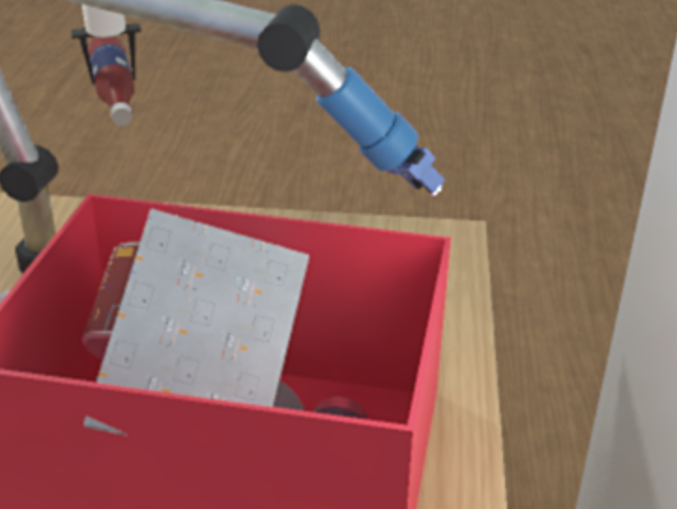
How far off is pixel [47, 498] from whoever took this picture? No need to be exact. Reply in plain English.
Depth: 95 centimetres.
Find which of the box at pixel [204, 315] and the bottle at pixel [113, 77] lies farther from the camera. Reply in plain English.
The bottle, by depth.
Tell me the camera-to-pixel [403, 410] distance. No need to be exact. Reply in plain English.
116 centimetres from the camera.
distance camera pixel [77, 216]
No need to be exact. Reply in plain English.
About 109 centimetres.
